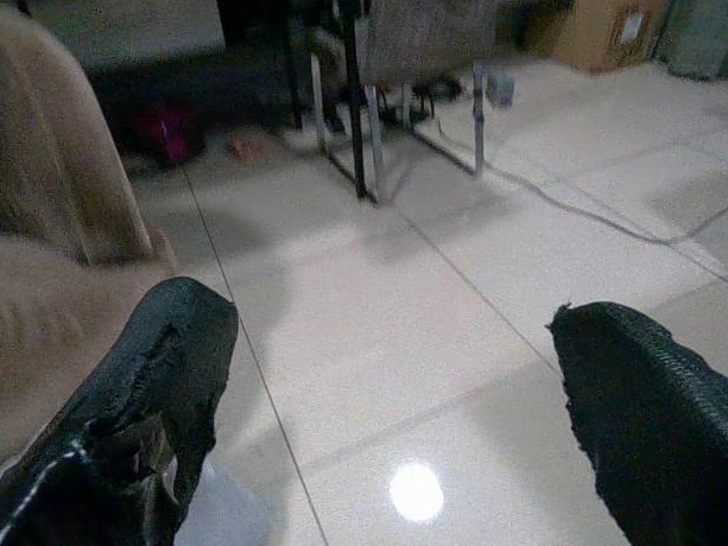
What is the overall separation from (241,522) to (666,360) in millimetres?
714

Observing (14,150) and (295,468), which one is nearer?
(14,150)

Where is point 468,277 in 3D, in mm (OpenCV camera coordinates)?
(254, 10, 1179)

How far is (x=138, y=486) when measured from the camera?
2.43 inches

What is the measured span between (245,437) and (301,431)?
103mm

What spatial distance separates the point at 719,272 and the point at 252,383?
1.105 metres

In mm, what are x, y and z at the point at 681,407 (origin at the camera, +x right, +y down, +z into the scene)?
(43, 18, 66)

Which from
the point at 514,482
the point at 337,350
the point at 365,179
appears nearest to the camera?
the point at 514,482

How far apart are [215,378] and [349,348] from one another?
955 mm

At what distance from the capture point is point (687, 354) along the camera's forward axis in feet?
0.237

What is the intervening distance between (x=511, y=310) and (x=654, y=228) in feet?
1.698

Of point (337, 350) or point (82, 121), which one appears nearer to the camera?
point (82, 121)

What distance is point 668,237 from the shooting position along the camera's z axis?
124.7 cm

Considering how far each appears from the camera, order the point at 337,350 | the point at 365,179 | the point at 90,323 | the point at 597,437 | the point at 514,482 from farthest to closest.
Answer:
the point at 365,179
the point at 337,350
the point at 514,482
the point at 90,323
the point at 597,437

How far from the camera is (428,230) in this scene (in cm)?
132.5

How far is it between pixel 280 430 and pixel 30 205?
55.0 centimetres

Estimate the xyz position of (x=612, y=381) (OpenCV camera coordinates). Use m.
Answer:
(0.042, 0.018, 0.082)

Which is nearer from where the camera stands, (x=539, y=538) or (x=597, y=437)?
(x=597, y=437)

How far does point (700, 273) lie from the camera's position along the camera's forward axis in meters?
1.146

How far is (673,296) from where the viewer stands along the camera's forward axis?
3.593ft

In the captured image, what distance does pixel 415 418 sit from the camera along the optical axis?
90.4 centimetres

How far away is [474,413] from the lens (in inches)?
35.72

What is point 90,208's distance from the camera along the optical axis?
65.3 cm
